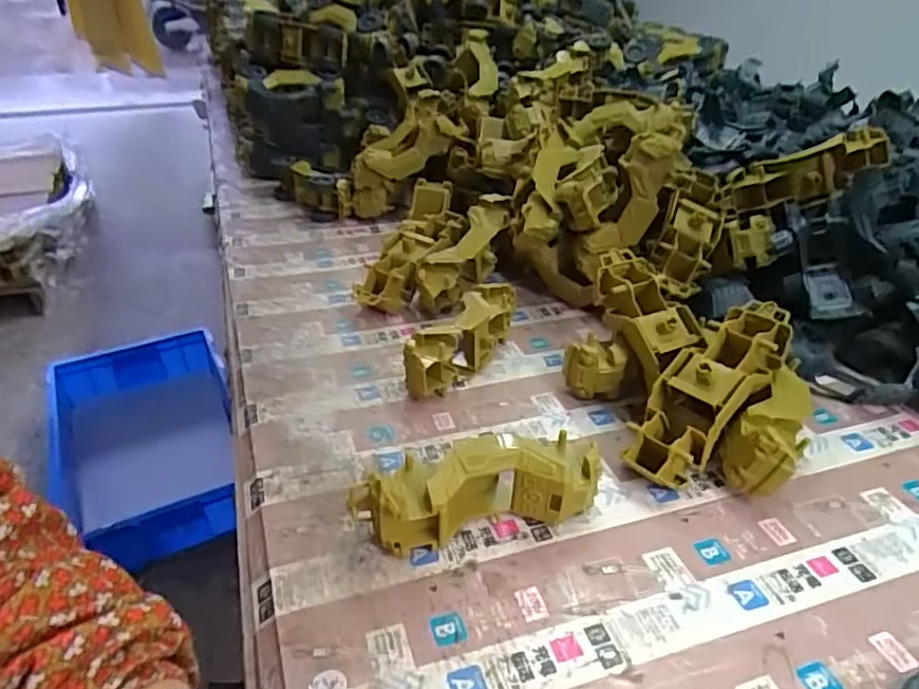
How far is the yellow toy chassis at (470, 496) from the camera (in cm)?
43.4
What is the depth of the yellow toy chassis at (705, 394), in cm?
49.4
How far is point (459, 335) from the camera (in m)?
0.59
